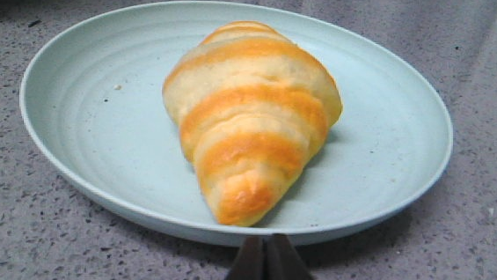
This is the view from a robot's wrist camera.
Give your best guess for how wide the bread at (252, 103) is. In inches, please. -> 3.0
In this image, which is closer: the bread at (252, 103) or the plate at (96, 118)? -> bread
